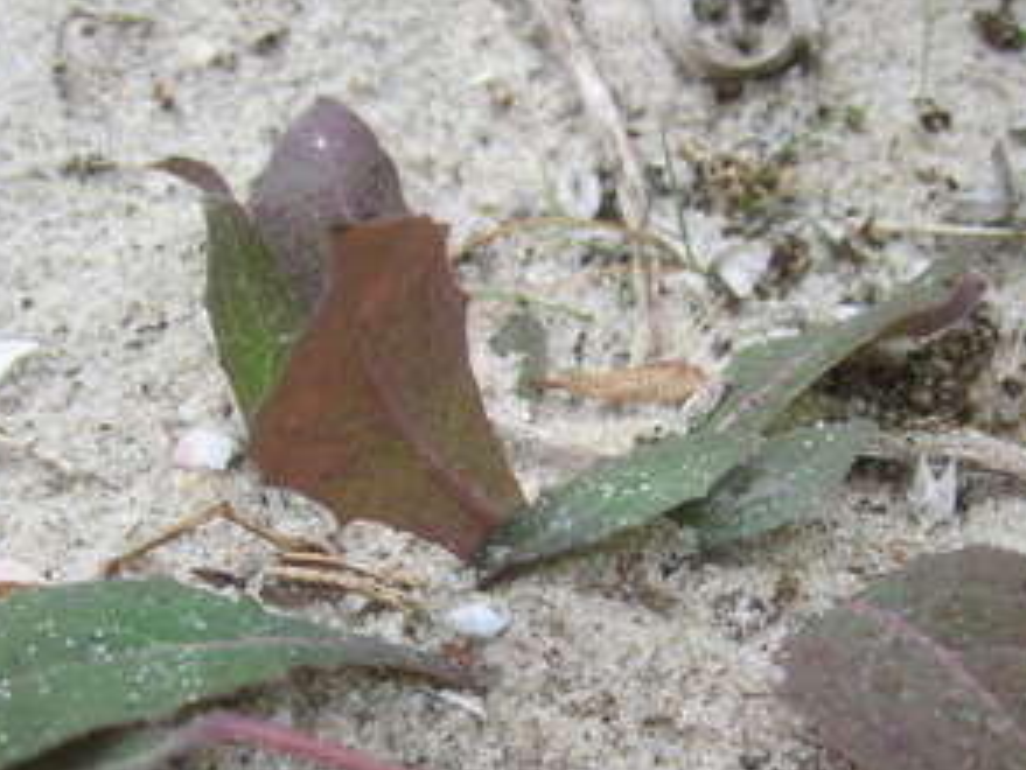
What's the depth to the green leaf seen at (47, 687)? 16.9 centimetres
What's the depth of the rosette of leaves seen at (414, 393) in this frame? 18.7 centimetres
The purple leaf seen at (996, 712) — depth? 17.3 centimetres
